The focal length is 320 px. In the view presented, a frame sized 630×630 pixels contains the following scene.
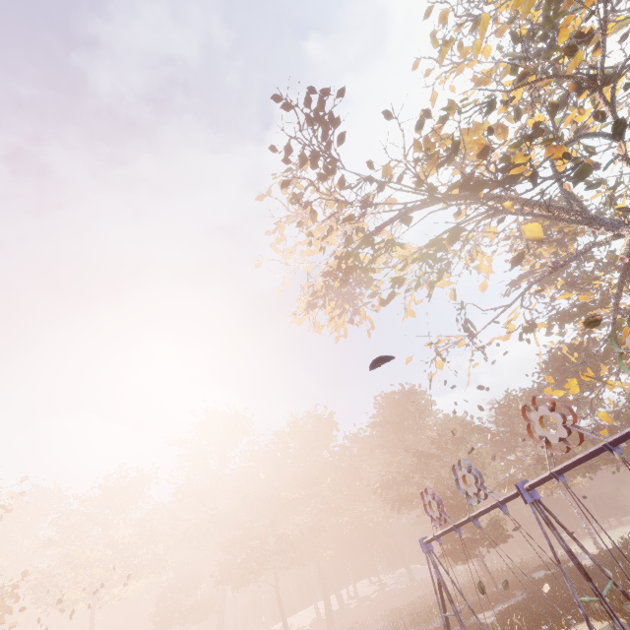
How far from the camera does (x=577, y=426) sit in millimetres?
6090

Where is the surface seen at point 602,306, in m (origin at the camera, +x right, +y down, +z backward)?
(34.76, -1.01, -38.03)

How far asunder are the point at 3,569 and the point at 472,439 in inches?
3603

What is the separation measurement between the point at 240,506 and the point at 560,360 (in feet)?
183

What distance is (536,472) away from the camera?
4509 cm

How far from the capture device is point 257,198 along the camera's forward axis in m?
19.8

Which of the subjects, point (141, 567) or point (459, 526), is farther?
point (141, 567)

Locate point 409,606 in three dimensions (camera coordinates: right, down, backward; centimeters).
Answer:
(1321, 4060, -4381)

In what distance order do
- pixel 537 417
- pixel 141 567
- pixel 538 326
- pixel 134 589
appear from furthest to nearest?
pixel 134 589 → pixel 141 567 → pixel 538 326 → pixel 537 417

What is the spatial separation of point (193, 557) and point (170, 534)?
25773 mm

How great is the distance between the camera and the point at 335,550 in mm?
72438

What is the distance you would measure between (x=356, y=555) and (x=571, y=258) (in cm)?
8177

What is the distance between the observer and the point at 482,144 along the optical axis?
11.0m

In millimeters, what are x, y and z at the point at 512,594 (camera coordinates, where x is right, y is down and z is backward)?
(17475, 24709, -27891)

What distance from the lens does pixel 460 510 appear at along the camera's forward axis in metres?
33.2

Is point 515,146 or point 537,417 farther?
point 515,146

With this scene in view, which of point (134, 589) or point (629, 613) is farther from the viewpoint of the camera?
point (134, 589)

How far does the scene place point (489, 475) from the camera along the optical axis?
46344 millimetres

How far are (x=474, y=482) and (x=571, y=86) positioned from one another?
1567 centimetres

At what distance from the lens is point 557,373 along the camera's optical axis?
127 feet

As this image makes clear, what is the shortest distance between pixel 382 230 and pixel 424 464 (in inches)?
1357

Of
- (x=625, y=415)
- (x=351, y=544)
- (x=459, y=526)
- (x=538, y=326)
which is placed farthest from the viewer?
(x=351, y=544)

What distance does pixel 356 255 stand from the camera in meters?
19.6
